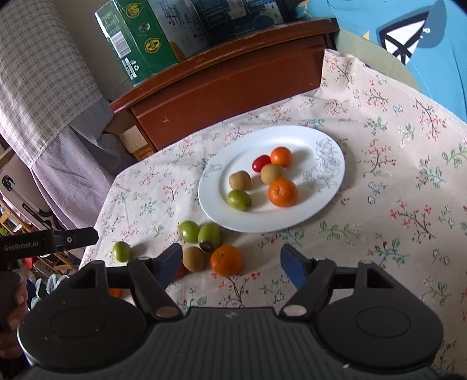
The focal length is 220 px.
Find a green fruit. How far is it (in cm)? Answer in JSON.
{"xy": [188, 230], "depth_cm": 25.5}
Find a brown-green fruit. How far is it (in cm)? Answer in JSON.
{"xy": [240, 180], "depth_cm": 27.3}
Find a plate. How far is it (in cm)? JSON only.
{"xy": [317, 169], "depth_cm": 26.5}
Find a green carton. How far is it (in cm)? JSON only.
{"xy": [130, 27], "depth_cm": 27.7}
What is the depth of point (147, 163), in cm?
47.3
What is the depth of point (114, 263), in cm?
29.5
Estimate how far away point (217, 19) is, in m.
0.470
